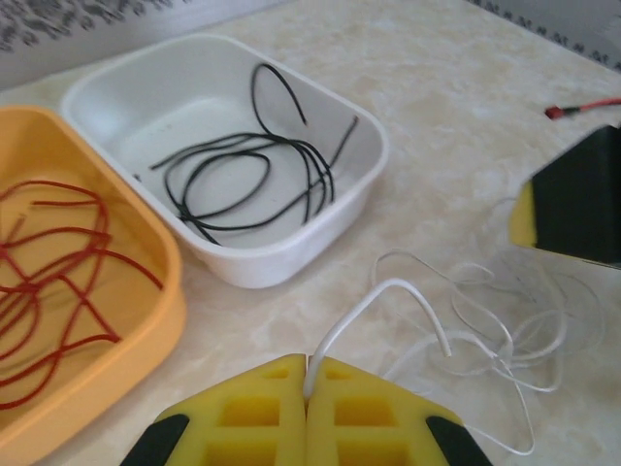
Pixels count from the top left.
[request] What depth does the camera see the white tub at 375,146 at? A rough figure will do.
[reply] Along the camera's viewing axis, the white tub at 375,146 is 27 cm out.
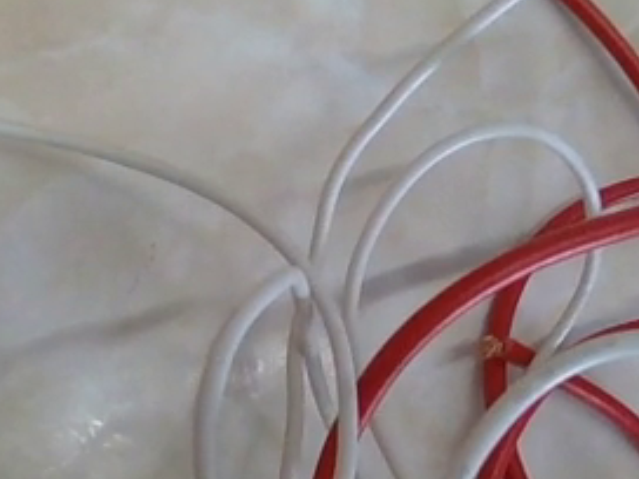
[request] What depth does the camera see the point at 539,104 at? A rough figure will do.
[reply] Along the camera's viewing axis, the point at 539,104 is 15 cm out.
